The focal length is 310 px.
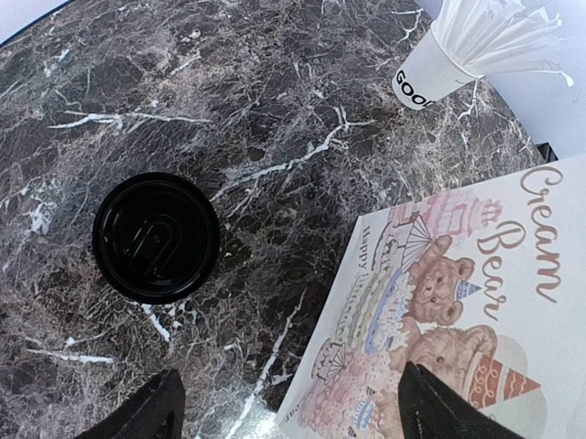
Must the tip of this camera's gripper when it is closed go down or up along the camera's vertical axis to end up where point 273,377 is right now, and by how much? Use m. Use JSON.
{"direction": "down", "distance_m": 0.087}

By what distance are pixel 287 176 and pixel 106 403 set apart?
0.899ft

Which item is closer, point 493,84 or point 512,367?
point 512,367

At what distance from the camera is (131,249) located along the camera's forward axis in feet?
0.671

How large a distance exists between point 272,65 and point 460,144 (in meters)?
0.291

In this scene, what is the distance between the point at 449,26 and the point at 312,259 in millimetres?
285

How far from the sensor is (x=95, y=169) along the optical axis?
25.1 centimetres

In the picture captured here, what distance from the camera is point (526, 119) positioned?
547 mm

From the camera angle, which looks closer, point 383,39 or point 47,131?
point 47,131

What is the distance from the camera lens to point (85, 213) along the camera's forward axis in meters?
0.241

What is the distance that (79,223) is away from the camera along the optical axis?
9.33 inches

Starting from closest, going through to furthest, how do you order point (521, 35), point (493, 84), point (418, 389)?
point (418, 389) → point (521, 35) → point (493, 84)

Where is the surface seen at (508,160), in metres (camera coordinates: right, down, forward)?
(0.391, -0.106, 0.448)

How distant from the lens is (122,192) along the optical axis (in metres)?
0.194

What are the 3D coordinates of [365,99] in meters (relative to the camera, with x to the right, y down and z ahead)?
(0.101, -0.152, 0.366)

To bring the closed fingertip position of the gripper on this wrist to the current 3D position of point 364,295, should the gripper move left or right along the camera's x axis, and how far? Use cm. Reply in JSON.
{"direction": "right", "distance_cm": 6.1}

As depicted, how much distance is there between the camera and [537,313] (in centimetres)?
10.9

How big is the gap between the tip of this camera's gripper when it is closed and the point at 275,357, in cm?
18.5

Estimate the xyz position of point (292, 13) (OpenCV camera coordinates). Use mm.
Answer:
(10, -286, 369)

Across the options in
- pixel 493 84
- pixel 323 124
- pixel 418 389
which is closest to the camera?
pixel 418 389

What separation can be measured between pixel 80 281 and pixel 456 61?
17.06 inches

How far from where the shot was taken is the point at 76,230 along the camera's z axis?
0.235m

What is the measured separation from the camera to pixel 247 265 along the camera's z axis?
10.86 inches

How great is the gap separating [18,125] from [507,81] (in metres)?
0.844

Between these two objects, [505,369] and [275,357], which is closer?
[505,369]

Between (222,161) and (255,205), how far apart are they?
0.174 ft

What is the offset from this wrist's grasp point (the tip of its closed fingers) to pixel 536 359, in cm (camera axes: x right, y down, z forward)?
(10.6, 0.6, 0.4)
